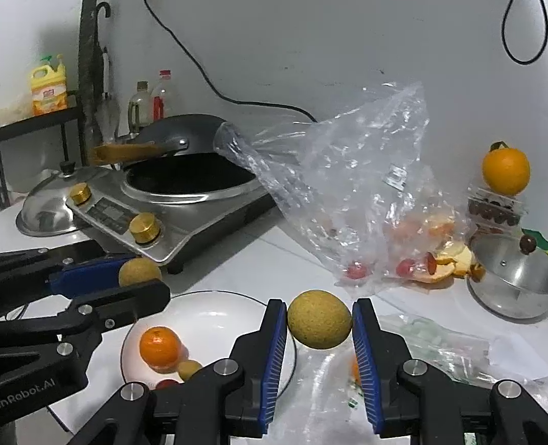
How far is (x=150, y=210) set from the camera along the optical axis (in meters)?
0.445

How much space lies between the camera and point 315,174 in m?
0.414

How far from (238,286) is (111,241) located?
260mm

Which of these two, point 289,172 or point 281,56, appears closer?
point 289,172

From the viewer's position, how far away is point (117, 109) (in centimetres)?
99.8

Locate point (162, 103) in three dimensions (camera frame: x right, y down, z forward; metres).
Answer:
(-0.313, -0.321, 0.781)

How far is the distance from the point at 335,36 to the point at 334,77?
9.8cm

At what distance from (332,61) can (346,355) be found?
0.605 meters

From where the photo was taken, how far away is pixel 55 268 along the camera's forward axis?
151mm

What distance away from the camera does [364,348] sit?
0.085 meters

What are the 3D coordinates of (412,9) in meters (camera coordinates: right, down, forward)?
(0.270, -0.448, 0.499)

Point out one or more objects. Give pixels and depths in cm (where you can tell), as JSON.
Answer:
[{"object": "small yellow fruit", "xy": [188, 368]}, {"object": "plate", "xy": [220, 314], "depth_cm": 35.1}, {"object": "yellow round fruit", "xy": [320, 319], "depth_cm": 10.9}]

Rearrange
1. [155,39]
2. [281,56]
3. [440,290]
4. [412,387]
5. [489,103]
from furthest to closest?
[155,39] → [281,56] → [489,103] → [440,290] → [412,387]

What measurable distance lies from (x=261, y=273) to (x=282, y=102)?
451mm

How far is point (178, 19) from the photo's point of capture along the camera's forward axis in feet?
2.490

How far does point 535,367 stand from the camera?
0.201 m

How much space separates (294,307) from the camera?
11.6cm

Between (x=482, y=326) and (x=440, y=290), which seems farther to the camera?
(x=440, y=290)
